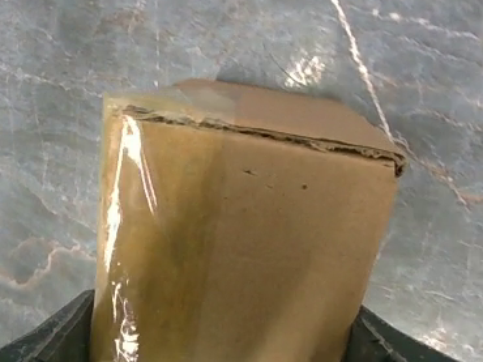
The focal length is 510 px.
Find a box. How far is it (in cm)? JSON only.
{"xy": [246, 200], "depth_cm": 11.0}
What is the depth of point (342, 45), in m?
0.189
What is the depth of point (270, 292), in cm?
11.6
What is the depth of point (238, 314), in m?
0.118
